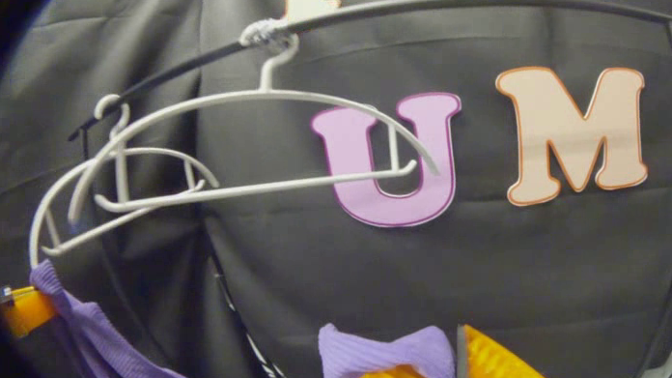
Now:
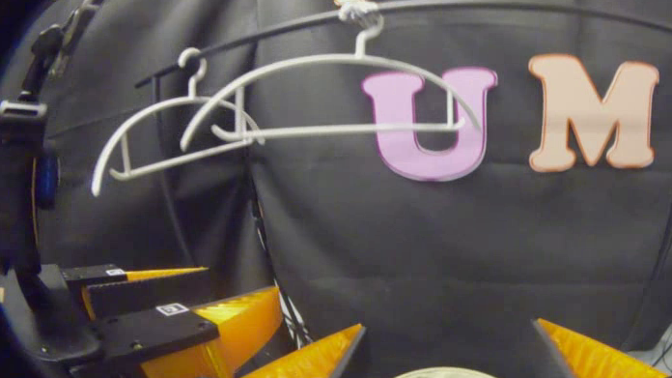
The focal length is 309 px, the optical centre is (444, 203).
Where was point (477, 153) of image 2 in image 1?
[447, 191]
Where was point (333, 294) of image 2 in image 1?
[307, 351]
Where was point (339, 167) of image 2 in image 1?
[295, 218]
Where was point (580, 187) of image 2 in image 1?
[570, 215]
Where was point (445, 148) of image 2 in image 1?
[410, 190]
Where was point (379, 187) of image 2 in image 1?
[344, 237]
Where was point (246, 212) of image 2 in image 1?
[207, 269]
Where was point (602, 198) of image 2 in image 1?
[596, 225]
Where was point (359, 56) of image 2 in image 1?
[264, 90]
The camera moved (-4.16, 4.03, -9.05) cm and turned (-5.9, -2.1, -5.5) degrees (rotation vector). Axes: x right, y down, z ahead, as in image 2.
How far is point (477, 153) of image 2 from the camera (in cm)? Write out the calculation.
Same point in image 1: (447, 191)
Lens distortion: too large to triangulate
Depth ≈ 71.1 cm
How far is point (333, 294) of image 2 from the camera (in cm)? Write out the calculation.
Same point in image 1: (307, 351)
Lens distortion: too large to triangulate
Depth ≈ 79.7 cm
